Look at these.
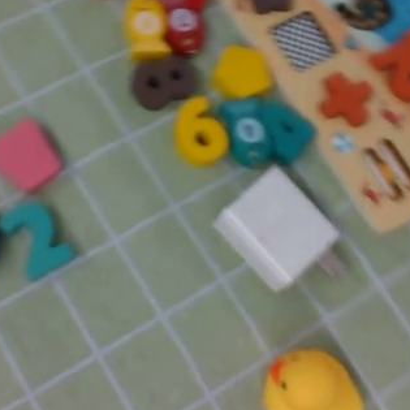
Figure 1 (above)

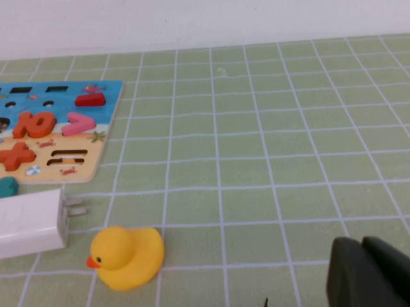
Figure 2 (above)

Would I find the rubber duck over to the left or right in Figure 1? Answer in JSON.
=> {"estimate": "right"}
